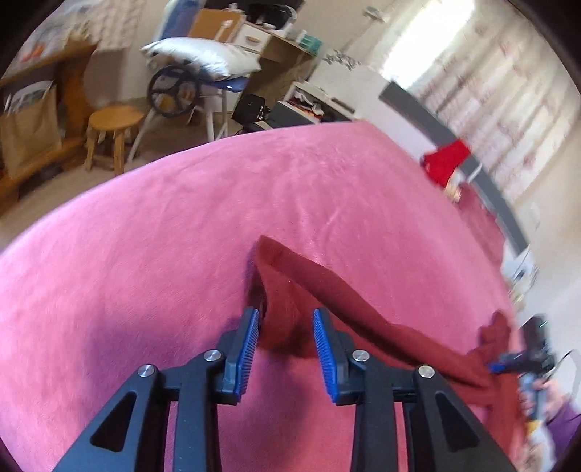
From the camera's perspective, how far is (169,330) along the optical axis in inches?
4.57

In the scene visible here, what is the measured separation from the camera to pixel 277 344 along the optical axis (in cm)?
14.2

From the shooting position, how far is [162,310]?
12.1 cm

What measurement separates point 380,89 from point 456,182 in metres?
0.873

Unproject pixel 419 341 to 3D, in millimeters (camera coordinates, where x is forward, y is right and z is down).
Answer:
(185, 131, 93)

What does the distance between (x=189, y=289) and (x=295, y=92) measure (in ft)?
5.581

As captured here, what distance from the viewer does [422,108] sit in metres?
1.198

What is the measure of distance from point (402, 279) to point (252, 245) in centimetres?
19.3

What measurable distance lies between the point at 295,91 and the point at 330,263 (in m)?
1.635

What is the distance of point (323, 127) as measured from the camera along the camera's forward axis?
21.29 inches

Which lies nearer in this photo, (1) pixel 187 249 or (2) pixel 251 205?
(1) pixel 187 249

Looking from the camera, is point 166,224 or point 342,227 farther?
point 342,227

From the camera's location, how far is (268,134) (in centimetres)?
34.9

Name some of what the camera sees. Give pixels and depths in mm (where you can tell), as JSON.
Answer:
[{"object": "brown bag", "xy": [29, 134]}, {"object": "wooden stool", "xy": [114, 123], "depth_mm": 594}, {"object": "bright red cloth", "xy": [447, 160], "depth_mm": 1150}, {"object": "cover", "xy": [163, 236], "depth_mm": 152}, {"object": "white pillow", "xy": [203, 62]}, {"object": "cuff", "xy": [276, 265], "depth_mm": 179}]

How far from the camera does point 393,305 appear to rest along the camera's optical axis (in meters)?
0.220

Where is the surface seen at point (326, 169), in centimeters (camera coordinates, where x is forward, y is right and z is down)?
(34.7, 6.2, -13.0)

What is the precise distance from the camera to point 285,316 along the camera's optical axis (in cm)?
15.2

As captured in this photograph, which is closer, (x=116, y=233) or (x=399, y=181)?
(x=116, y=233)
